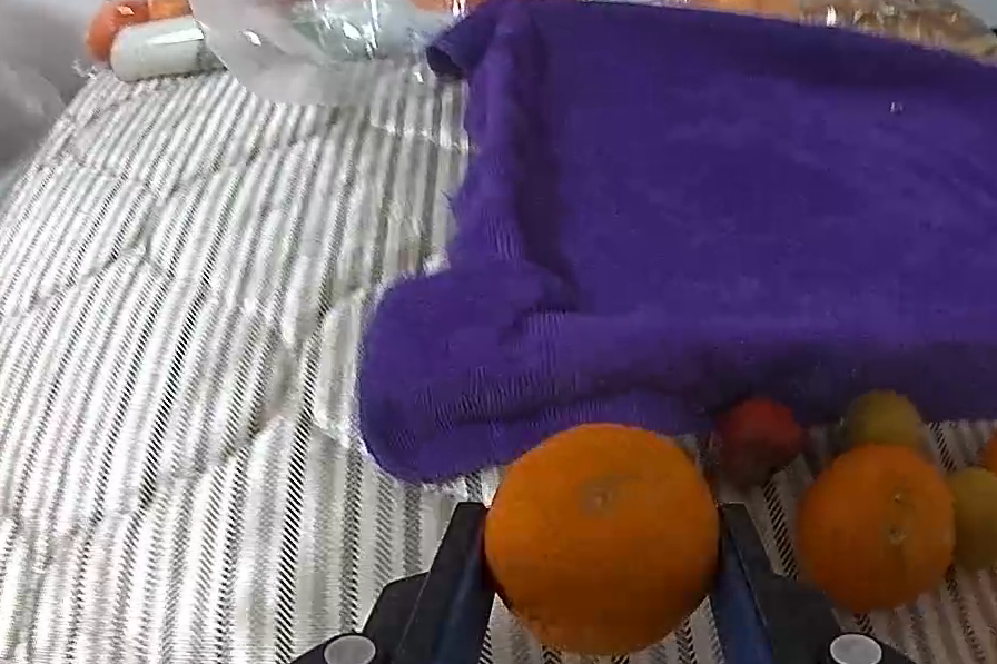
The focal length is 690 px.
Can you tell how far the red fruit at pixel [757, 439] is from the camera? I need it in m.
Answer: About 0.168 meters.
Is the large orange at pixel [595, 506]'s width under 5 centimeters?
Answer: Yes
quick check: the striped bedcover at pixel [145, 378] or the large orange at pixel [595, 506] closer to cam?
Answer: The large orange is nearer the lens.
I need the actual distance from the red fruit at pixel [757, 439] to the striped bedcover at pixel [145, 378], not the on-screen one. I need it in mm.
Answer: Roughly 181 millimeters in a straight line.
